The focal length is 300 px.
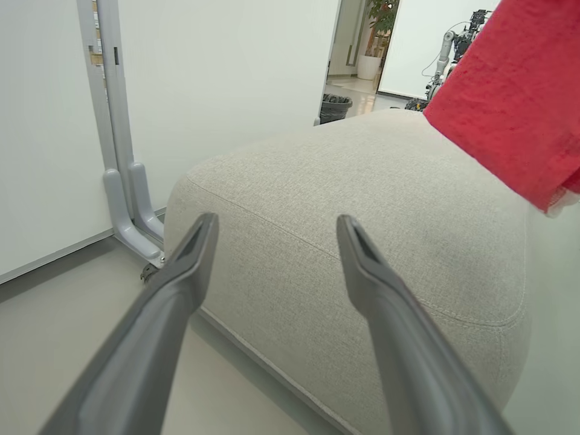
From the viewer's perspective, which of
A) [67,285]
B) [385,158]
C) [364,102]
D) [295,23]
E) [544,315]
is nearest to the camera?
[385,158]

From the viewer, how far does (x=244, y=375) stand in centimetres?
55.2

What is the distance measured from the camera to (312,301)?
14.34 inches

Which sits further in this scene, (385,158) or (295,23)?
(295,23)

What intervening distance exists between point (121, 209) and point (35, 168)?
0.21m

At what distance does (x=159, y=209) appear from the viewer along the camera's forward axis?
840mm

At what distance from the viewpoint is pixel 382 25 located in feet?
13.39

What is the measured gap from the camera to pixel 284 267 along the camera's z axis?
0.38 meters

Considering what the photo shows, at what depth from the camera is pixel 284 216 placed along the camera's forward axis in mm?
406

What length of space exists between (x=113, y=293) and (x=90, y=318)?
7.4 centimetres

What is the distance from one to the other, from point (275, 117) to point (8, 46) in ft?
2.76

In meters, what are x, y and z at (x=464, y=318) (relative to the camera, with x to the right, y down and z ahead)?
(0.176, 0.102, 0.311)

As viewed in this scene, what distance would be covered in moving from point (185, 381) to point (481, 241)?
52.2cm

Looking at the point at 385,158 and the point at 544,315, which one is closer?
the point at 385,158

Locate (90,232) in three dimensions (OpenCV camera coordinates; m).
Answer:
(-0.489, 0.037, 0.687)

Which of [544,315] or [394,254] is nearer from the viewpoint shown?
[394,254]

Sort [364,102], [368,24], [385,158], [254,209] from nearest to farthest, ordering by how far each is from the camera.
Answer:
[254,209]
[385,158]
[364,102]
[368,24]

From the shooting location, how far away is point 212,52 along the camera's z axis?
30.81 inches

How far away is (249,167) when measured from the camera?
497mm

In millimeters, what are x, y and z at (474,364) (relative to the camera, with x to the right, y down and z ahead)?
(182, 145, 303)

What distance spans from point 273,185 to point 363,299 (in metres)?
0.38

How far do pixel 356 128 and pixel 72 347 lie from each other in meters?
0.77

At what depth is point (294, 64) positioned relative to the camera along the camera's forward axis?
1.12 metres
